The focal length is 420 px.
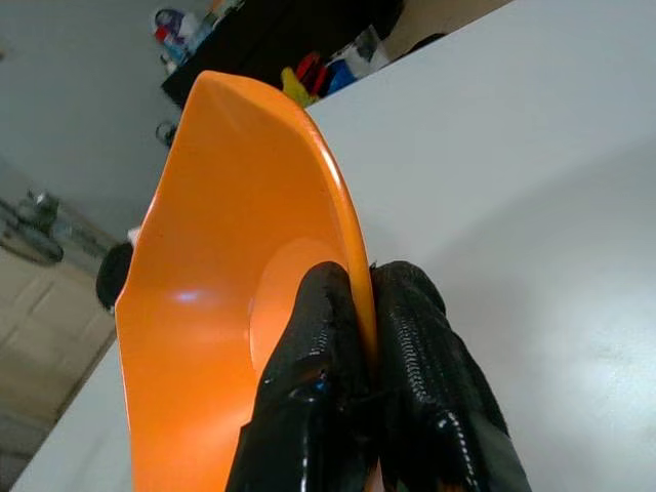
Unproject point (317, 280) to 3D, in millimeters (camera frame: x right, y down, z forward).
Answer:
(-2, 8, 80)

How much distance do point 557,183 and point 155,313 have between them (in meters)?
0.248

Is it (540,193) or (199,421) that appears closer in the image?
(199,421)

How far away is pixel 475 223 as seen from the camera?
10.98 inches

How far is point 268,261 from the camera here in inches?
8.08

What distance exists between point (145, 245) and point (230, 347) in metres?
0.069

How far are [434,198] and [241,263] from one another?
171 millimetres

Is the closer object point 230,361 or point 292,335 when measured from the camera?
point 292,335

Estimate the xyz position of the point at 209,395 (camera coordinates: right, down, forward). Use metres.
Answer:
(-0.060, 0.078, 0.210)

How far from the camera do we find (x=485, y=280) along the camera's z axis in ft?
0.809

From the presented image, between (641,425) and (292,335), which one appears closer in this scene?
(292,335)

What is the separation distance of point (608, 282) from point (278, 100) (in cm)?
18.7

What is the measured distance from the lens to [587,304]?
20.3 cm

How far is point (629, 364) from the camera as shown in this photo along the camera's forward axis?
0.584 feet

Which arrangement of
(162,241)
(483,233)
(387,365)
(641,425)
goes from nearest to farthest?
1. (387,365)
2. (641,425)
3. (162,241)
4. (483,233)

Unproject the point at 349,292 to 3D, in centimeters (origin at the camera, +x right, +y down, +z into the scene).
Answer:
(0.4, 1.0, 7.9)

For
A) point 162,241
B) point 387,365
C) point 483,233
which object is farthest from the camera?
point 483,233

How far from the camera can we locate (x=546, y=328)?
0.684 feet

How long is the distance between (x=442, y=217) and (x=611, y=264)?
11.5 centimetres

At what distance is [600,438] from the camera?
16.9 cm

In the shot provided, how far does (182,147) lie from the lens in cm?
17.5

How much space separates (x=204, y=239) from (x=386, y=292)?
0.154m

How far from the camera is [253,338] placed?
0.215 meters
